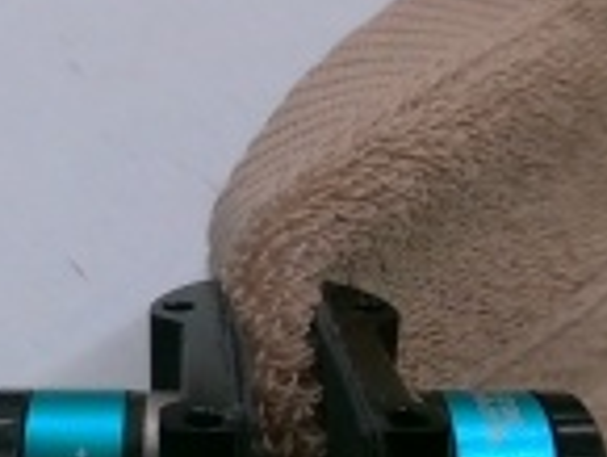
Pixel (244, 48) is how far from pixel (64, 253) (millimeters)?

That's roughly 88mm.

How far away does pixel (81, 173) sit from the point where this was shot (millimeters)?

Roughly 236mm.

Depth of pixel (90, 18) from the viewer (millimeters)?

Somewhere near 273mm.

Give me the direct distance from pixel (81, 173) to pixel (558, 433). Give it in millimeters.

It comes to 176mm.

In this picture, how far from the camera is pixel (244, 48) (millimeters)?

271mm or so.

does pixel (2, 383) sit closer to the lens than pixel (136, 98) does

yep

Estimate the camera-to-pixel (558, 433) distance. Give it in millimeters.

Around 83mm.

